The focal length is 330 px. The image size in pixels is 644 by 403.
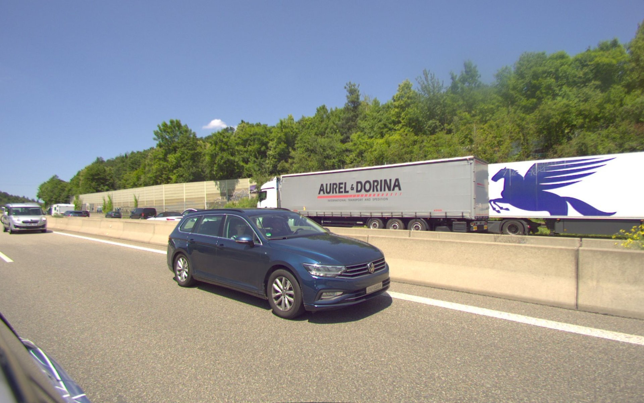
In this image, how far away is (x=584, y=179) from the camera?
1608 centimetres

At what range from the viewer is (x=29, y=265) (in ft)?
29.2

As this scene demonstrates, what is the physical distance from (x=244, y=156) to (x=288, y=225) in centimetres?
5574

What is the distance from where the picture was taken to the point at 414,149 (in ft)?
131

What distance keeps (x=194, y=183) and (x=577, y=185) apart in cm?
5687

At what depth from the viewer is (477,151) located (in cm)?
3229

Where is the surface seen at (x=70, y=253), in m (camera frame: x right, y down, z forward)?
(-8.26, 1.73, 11.21)

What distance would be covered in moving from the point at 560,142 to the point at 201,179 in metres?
56.9

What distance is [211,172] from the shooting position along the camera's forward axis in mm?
57605

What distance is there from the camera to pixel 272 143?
5796 cm

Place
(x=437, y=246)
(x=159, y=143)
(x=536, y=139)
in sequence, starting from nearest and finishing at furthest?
(x=437, y=246) < (x=536, y=139) < (x=159, y=143)

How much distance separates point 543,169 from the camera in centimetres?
1718

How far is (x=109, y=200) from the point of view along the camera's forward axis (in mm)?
77191

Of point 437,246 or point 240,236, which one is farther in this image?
point 437,246

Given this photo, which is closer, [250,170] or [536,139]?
[536,139]

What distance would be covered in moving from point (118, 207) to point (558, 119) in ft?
259

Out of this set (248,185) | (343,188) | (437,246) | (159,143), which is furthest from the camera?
(159,143)

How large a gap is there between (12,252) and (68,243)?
3165 millimetres

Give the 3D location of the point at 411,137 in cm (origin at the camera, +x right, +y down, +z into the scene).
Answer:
(1083, -706, 3844)

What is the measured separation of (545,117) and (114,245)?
33961 millimetres

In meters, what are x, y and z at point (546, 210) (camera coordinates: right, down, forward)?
(11.68, 0.50, 17.04)

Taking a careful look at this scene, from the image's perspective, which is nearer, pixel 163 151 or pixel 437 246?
pixel 437 246

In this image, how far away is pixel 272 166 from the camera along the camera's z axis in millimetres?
56063
